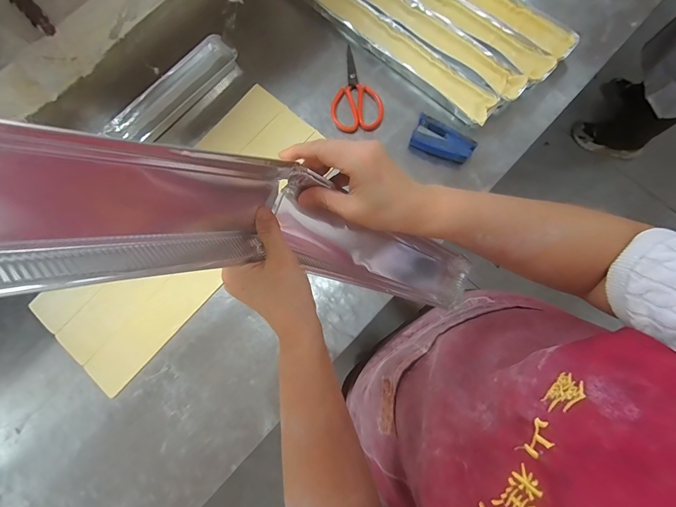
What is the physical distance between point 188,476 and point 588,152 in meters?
1.798

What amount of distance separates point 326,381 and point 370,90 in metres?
0.581

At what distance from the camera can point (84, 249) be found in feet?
0.659

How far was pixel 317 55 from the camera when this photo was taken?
2.319 feet

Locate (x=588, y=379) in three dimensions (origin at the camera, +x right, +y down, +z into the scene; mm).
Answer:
(174, 87, 233)

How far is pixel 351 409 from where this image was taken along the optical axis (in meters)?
0.562

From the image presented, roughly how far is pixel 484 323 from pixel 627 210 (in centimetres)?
162.9

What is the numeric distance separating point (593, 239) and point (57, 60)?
0.943 metres

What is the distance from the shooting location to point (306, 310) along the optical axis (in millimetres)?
290

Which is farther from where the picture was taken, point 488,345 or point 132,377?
point 132,377

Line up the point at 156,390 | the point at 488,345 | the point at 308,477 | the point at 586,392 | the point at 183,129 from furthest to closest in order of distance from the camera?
the point at 183,129, the point at 156,390, the point at 488,345, the point at 308,477, the point at 586,392

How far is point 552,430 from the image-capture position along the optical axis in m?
0.228

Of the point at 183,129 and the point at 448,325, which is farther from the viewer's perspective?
the point at 183,129

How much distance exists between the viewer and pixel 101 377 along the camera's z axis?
584mm

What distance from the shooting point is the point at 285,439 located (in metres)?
0.289

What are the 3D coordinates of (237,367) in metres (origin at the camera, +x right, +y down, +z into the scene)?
(-0.173, 0.198, 0.581)

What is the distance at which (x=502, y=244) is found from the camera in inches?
12.35

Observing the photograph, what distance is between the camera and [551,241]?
12.14 inches

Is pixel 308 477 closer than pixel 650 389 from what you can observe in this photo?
No

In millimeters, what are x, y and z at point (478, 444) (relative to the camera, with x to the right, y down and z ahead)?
(116, 158, 277)

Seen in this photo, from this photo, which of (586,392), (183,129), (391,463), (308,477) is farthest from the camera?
(183,129)

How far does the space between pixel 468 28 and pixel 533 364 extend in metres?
0.704

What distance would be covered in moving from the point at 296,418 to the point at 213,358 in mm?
357
